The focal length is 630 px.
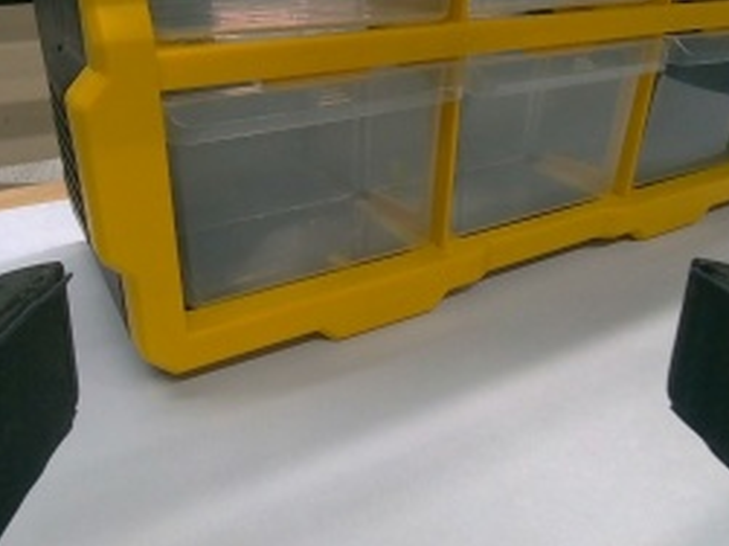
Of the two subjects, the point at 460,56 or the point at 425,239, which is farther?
the point at 425,239

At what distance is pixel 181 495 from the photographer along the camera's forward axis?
18.9 cm

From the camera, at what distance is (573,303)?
0.974 ft

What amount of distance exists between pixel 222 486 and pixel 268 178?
0.350ft

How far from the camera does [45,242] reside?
0.329 metres

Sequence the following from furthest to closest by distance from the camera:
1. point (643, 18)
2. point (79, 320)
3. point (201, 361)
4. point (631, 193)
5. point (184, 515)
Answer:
point (631, 193), point (643, 18), point (79, 320), point (201, 361), point (184, 515)

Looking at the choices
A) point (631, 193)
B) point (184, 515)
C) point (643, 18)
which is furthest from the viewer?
point (631, 193)

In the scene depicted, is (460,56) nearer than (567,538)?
No

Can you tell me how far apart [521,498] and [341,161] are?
0.434 feet

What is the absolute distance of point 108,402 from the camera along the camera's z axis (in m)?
0.222

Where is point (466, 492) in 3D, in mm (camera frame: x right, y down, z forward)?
(30, 66, 198)

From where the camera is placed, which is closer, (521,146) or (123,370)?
(123,370)

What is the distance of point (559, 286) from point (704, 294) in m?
0.219

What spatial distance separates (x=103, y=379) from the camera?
0.767 ft

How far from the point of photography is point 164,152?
0.611 ft

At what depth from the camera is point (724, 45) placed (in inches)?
12.76

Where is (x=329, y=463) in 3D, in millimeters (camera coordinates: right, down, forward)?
(-12, 61, 205)

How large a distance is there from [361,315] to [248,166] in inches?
3.10

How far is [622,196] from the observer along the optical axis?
343 millimetres

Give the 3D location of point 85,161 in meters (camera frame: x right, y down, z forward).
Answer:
(-0.082, -0.033, 0.177)

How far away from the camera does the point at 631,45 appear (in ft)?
0.958

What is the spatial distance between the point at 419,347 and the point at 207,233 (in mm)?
98

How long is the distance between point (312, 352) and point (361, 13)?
0.130 meters
